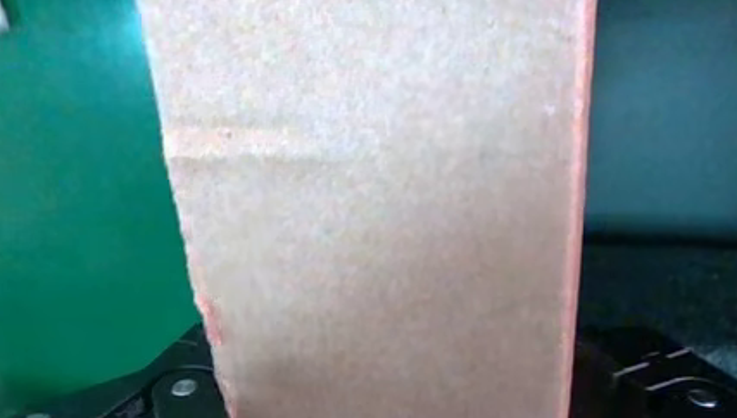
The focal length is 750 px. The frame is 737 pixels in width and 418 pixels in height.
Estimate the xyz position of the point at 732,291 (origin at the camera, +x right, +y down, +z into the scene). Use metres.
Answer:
(0.170, 0.039, 0.351)

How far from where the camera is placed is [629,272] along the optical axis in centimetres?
37.6

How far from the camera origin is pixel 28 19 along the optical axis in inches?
32.53

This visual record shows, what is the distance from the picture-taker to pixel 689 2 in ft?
1.199

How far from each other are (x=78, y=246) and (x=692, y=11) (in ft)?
2.728

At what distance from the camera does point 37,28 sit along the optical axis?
2.718 ft

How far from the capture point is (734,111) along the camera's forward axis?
379 mm

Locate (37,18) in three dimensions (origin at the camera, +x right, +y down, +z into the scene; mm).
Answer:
(-359, -206, 822)

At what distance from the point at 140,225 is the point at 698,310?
0.739m

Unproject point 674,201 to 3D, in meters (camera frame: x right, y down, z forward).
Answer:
(0.163, -0.004, 0.405)

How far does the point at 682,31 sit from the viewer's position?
371 millimetres

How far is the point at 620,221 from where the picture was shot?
0.418 meters

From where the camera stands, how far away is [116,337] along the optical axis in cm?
105.9

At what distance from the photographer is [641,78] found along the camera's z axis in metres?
0.384
